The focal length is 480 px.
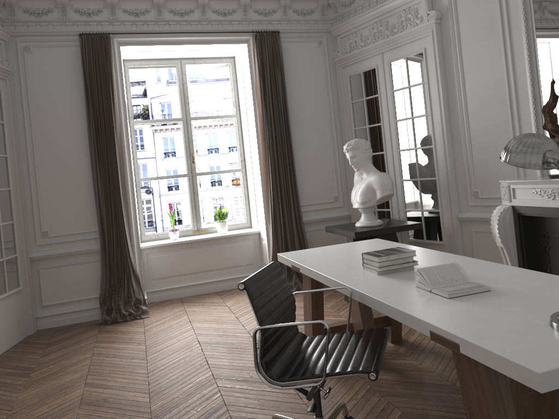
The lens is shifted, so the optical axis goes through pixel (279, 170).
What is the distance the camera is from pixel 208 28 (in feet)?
18.8

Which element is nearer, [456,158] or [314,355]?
[314,355]

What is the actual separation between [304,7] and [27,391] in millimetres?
4977

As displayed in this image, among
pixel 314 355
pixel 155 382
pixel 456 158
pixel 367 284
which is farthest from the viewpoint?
pixel 456 158

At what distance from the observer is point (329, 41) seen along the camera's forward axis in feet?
20.4

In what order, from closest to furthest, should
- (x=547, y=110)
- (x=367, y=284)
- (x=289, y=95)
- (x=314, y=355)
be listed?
(x=314, y=355)
(x=367, y=284)
(x=547, y=110)
(x=289, y=95)

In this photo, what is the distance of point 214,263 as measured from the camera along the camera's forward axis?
603cm

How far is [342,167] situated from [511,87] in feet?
7.87

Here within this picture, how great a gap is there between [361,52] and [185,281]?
3.49 m

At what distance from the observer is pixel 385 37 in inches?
212

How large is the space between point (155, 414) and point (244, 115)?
404 cm

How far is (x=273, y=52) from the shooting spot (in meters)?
5.89

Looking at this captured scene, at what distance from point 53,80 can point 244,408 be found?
13.3ft

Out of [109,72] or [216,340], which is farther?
[109,72]

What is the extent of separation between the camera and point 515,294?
6.97 feet

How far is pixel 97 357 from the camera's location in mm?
4058

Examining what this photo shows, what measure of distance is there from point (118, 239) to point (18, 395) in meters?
2.03

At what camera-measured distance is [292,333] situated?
2.49m

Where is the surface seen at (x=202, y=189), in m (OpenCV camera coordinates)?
(-1.46, 0.37, 9.20)

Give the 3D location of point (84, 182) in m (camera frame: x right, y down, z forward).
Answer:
(-2.14, 0.13, 5.30)

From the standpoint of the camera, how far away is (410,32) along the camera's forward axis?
16.6 feet

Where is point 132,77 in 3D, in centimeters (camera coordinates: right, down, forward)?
(-271, -171, 888)

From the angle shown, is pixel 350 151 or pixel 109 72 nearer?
pixel 350 151
